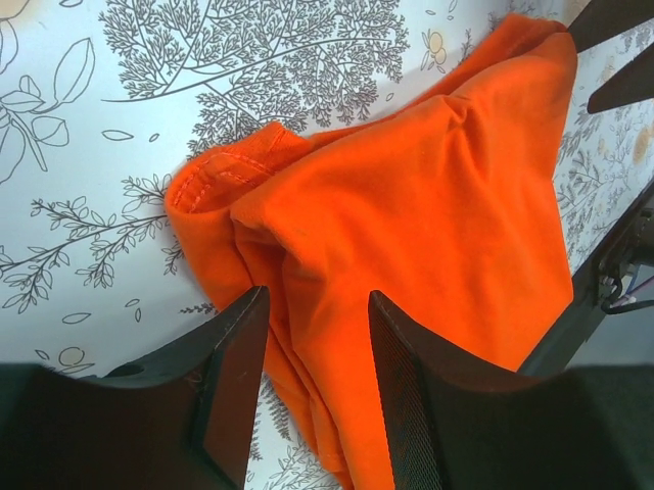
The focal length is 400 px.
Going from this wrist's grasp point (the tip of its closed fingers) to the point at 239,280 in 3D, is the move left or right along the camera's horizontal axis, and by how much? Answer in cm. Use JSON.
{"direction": "left", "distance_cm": 2.9}

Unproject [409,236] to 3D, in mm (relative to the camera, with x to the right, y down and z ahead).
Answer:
(43, -6, 189)

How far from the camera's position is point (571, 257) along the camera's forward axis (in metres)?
0.380

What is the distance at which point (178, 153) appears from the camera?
0.460ft

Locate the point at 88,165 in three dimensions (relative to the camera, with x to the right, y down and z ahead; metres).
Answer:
(-0.072, -0.026, 0.125)

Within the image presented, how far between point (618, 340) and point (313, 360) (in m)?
0.588

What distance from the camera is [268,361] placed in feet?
0.582

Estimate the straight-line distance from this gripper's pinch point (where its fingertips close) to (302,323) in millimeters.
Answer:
18

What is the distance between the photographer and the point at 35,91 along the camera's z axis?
0.368ft

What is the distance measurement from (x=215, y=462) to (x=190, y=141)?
0.105m

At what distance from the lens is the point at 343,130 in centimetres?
17.8

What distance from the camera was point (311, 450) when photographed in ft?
0.734

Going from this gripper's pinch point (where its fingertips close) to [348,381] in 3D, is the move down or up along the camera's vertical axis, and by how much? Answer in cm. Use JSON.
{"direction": "down", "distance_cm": 4.2}

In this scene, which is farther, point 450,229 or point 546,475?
point 450,229

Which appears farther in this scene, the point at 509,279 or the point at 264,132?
the point at 509,279

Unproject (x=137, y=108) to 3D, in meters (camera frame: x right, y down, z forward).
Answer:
(-0.059, -0.045, 0.129)

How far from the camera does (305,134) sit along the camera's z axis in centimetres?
16.9

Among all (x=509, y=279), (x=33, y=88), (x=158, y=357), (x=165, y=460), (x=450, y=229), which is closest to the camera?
(x=165, y=460)

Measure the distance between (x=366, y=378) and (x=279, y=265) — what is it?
75 millimetres

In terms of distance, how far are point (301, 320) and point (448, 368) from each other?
0.090m

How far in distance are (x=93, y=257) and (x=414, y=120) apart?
0.129m

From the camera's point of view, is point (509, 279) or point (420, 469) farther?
point (509, 279)

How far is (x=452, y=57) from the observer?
0.693 feet

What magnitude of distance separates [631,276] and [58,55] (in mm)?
619

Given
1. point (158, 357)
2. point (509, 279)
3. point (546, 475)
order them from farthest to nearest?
point (509, 279) > point (158, 357) > point (546, 475)

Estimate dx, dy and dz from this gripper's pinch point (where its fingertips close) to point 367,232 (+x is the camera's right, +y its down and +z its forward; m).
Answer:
(0.022, -0.025, 0.020)

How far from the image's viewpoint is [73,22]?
0.372ft
